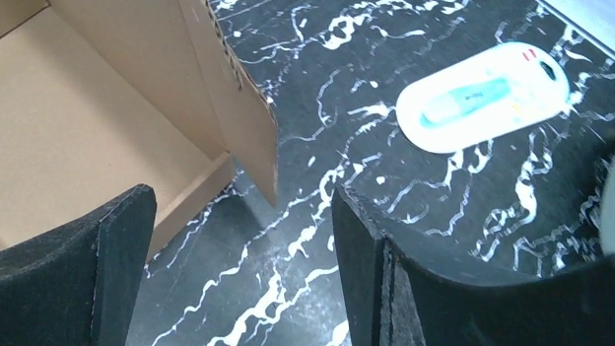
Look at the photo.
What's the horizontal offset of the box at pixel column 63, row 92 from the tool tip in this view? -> Left 0.168 meters.
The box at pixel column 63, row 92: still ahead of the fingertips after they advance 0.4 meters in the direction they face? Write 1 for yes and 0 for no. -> 0
